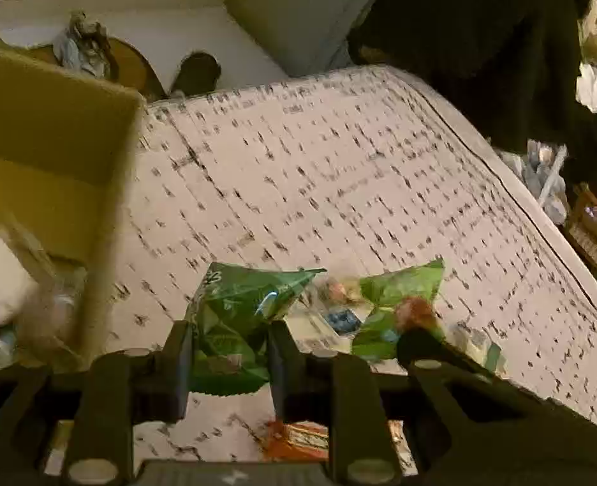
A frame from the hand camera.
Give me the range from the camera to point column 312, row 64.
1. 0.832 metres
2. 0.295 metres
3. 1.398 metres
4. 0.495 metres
3
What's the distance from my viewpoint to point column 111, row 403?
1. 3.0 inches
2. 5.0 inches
1
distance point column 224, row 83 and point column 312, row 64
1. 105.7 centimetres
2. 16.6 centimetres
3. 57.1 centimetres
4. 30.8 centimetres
4
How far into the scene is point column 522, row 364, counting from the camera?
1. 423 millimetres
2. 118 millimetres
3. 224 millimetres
1
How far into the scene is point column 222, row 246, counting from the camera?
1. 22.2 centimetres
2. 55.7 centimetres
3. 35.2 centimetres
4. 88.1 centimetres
3
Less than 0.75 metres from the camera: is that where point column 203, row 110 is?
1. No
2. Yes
2
